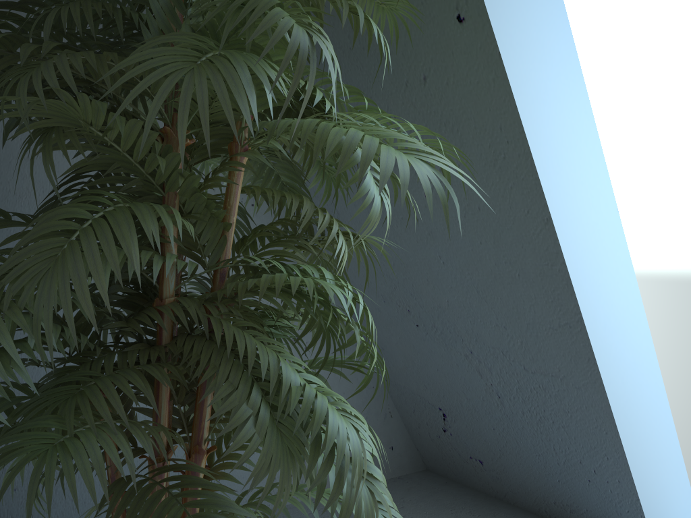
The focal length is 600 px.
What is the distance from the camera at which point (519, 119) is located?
148 cm

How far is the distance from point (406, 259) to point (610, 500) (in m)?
1.12

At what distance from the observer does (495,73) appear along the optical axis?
1.45m

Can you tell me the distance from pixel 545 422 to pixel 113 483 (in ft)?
5.39

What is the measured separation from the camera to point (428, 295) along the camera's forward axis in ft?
7.04

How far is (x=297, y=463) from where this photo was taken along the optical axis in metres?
0.80

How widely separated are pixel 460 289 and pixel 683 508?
4.08ft

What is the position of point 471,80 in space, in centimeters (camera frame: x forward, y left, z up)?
(151, -32, 45)

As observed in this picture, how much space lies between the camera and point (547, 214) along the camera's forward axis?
1586 millimetres

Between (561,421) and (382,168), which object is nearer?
(382,168)

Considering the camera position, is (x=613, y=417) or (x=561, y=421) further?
(x=561, y=421)

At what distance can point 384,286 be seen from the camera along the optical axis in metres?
2.30

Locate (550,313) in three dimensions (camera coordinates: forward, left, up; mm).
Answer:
(1789, -612, -164)

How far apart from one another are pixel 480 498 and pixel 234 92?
2.51 metres

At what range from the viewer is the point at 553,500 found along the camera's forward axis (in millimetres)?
2366

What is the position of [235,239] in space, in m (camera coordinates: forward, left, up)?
(2.24, 0.41, 0.07)

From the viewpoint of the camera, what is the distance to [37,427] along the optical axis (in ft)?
2.30

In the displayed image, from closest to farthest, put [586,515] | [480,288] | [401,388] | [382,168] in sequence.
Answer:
[382,168] → [480,288] → [586,515] → [401,388]

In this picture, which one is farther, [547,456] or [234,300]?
[547,456]

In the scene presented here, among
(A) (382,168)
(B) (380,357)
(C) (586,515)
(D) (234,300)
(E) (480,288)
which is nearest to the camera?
(A) (382,168)

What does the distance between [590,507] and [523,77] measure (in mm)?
1632

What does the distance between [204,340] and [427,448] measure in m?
2.19

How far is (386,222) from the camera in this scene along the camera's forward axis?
2.07 m
